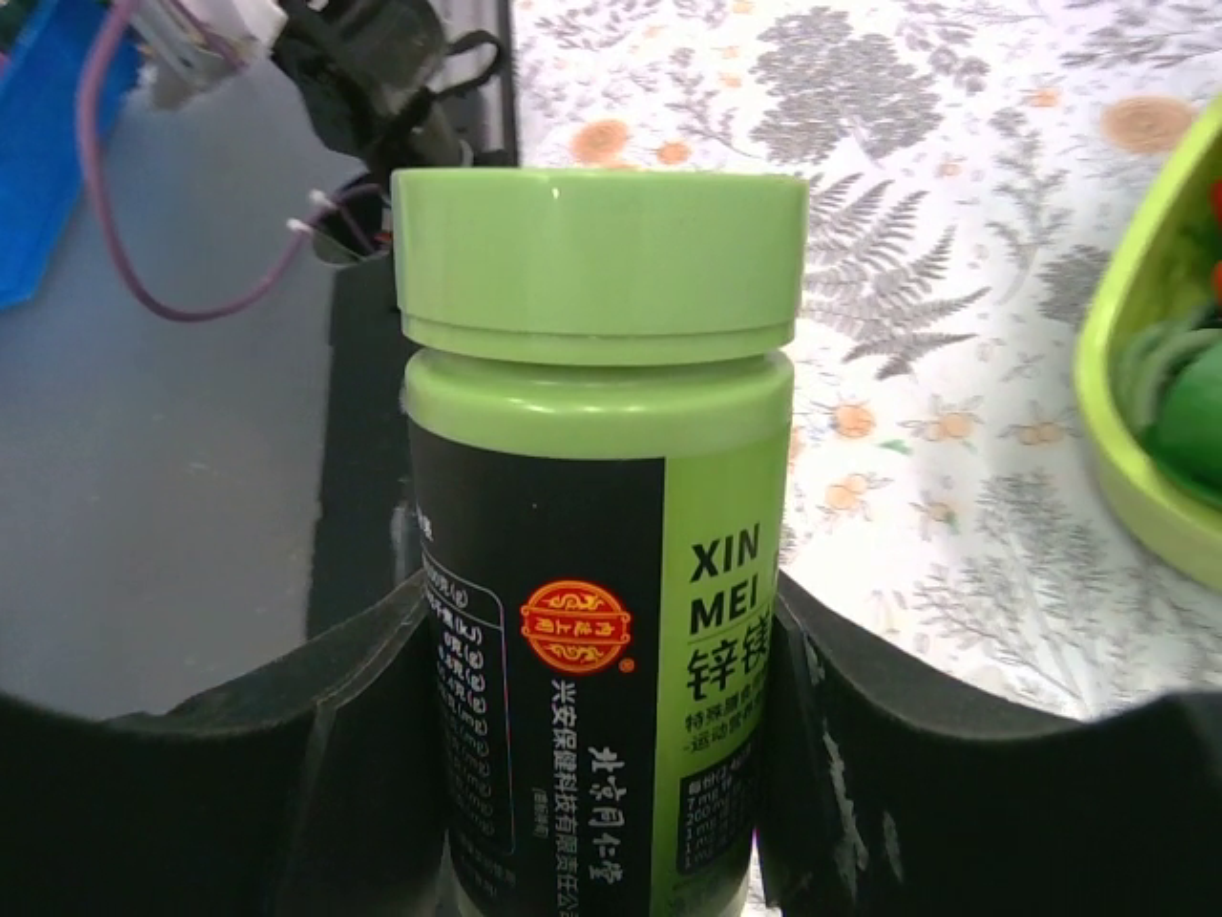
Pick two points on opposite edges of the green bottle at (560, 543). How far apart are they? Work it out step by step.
Real size ~ 4.4 cm
Endpoints: (424, 543), (778, 543)
Size in the image = 778 - 424 = 354 px
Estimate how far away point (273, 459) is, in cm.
44.5
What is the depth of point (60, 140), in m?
0.644
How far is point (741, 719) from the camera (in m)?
0.098
